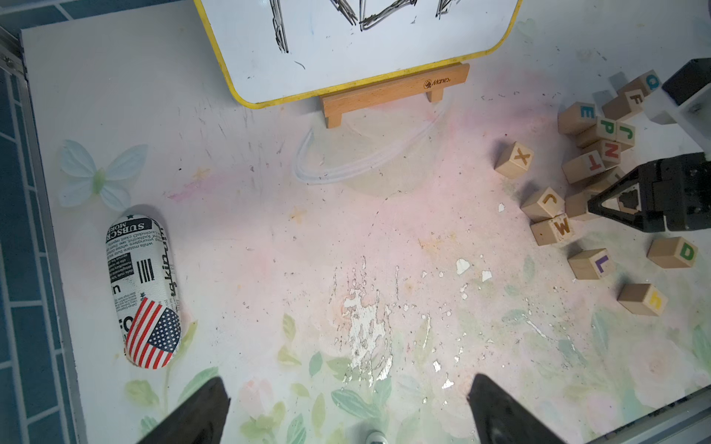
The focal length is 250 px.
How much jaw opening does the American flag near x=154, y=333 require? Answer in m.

Around 0.051 meters, I'd say.

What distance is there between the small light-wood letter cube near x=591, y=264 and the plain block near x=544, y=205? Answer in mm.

Around 90 millimeters.

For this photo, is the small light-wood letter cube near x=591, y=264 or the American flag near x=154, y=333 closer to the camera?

Pretty sure it's the American flag.

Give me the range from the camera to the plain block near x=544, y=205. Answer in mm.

That's 324 millimeters.

